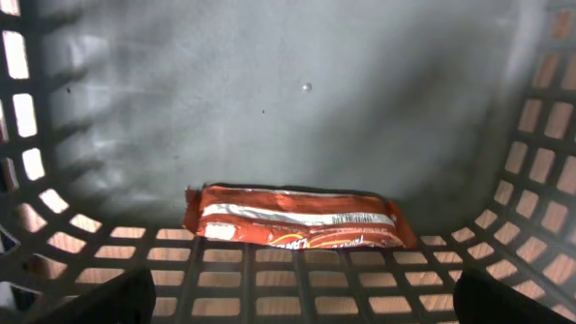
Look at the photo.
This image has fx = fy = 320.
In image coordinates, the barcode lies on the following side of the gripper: right.
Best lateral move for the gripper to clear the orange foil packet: right.
